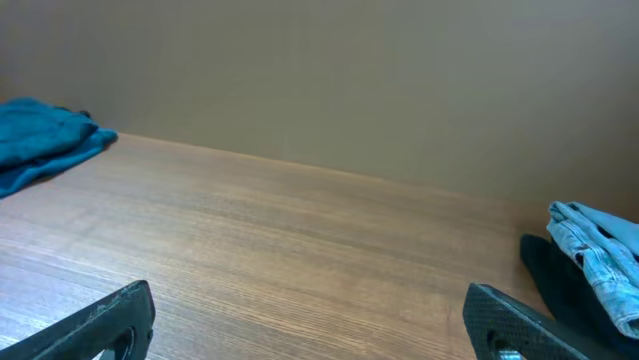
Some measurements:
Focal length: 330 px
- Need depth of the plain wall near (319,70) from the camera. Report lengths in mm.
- around 562 millimeters
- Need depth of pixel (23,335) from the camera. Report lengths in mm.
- around 276 millimeters
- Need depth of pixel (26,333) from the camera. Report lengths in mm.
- around 277 millimeters
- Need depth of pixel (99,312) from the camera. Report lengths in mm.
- around 71 millimeters
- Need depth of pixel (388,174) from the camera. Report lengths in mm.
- around 617 millimeters
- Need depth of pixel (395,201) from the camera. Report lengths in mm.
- around 538 millimeters
